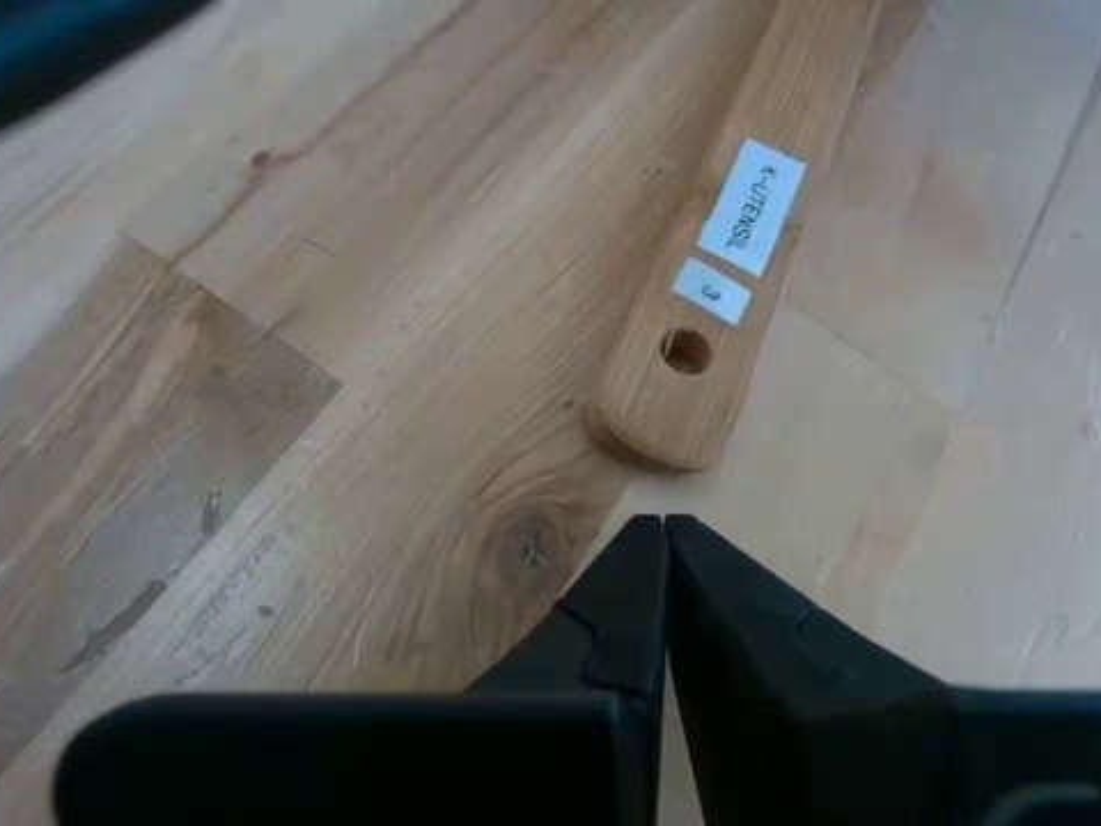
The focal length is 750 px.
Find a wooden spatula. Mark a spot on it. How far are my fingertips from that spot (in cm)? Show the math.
Where the fingertips would meet: pixel (665, 551), depth: about 11.0 cm
Wooden spatula: pixel (742, 230), depth: about 13.7 cm
Ahead = object depth - fingertip depth = 13.7 - 11.0 = 2.7 cm
Right of the fingertips: about 1.7 cm
Down from the fingertips: about -5.4 cm
Distance = sqrt(ahead^2 + right^2 + down^2) = sqrt(2.7^2 + 1.7^2 + (-5.4)^2) = 6.3 cm
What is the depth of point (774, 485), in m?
0.12
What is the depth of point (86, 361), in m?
0.10
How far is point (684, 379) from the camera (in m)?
0.12
